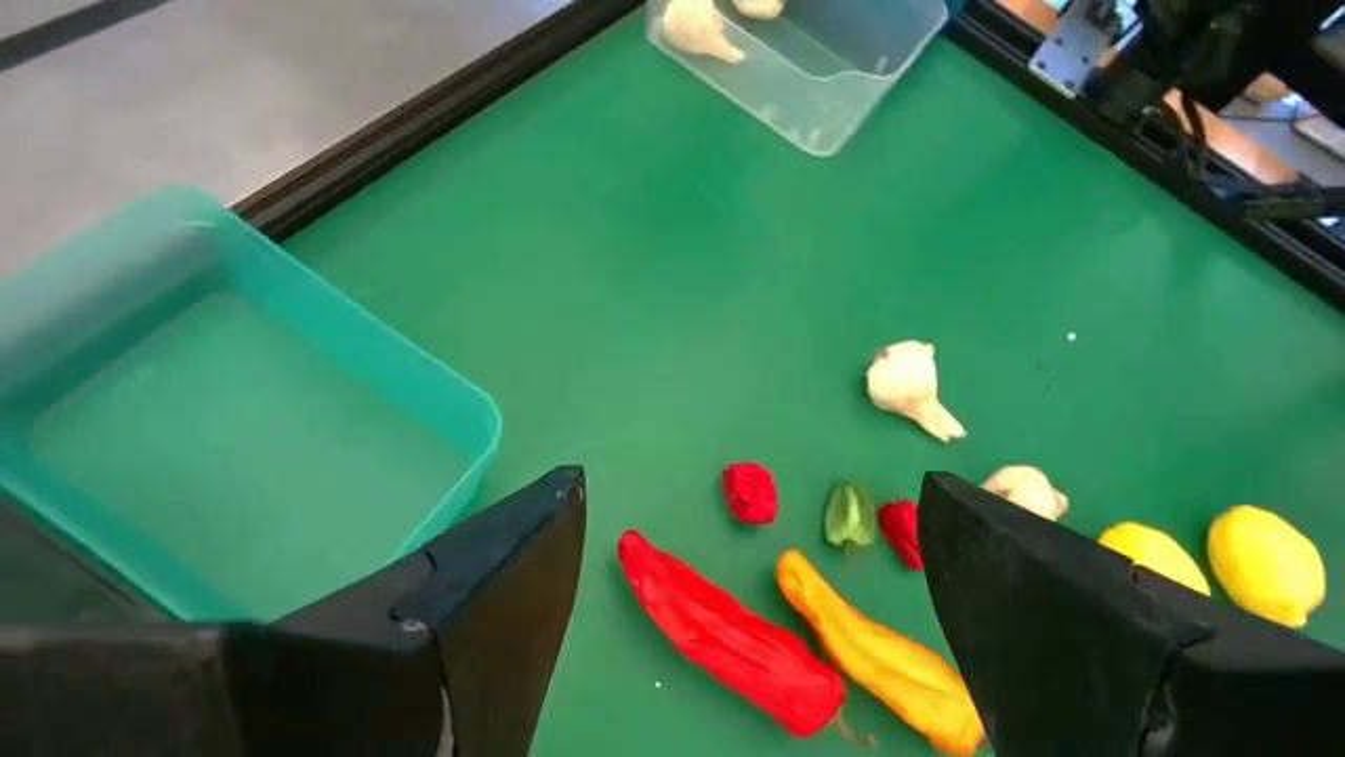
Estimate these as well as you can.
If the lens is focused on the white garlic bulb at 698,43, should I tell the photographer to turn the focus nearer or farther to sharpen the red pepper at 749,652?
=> nearer
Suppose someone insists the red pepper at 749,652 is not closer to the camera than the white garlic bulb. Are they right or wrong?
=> wrong
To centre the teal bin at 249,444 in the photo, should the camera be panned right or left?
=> left
